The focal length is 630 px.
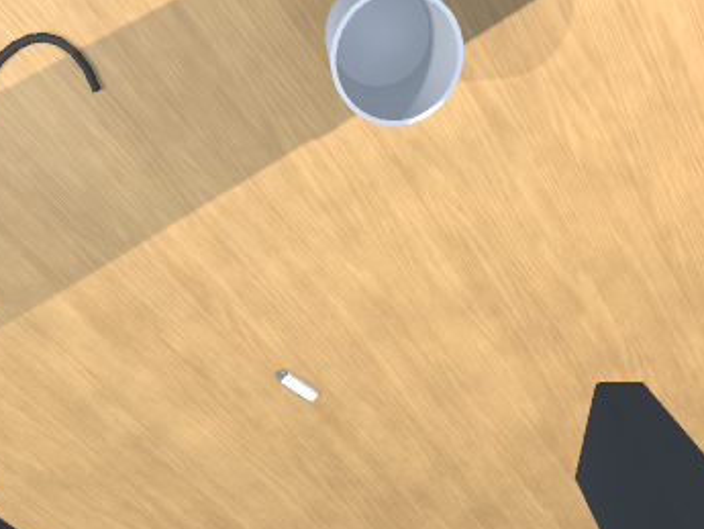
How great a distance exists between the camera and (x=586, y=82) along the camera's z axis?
0.471m

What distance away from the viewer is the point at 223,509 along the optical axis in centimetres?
64.7

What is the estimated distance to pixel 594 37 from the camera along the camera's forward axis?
1.501 ft

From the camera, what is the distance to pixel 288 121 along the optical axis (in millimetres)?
468

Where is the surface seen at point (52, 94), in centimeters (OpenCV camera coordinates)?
(-21.4, -12.0, 44.7)

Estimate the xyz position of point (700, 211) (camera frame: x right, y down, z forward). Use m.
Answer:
(0.282, -0.042, 0.526)

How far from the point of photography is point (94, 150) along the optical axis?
46.7 centimetres

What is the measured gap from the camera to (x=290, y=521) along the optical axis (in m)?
0.662

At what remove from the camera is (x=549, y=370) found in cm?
59.1

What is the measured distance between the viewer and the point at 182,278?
1.710 feet

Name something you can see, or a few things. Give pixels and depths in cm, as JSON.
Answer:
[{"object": "plug", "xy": [296, 385], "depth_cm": 57.1}, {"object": "mug", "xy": [398, 39], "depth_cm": 44.4}]
